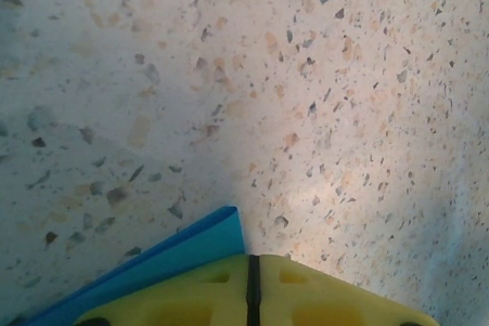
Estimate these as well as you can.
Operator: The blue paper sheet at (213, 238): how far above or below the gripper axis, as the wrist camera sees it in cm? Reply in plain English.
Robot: Roughly 1.4 centimetres up.
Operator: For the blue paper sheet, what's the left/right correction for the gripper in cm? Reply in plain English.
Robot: 0.8 centimetres to the left to line up with the blue paper sheet.
